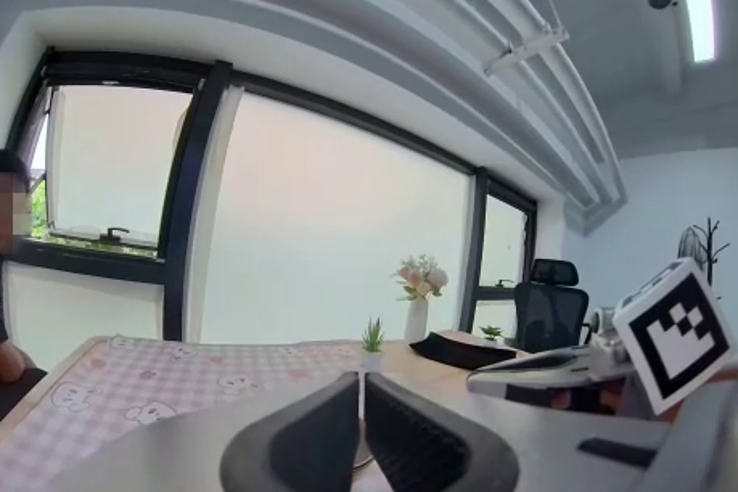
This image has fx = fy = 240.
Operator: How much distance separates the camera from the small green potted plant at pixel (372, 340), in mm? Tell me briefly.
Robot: Depth: 645 millimetres.
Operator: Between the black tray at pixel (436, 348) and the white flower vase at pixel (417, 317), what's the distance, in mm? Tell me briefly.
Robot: Approximately 129 millimetres.
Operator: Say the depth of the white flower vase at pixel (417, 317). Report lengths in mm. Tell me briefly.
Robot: Close to 820 millimetres.
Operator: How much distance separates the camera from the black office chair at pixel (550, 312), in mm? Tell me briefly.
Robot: Looks like 1377 millimetres.
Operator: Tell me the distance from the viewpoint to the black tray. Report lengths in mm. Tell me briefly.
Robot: Somewhere near 798 millimetres.
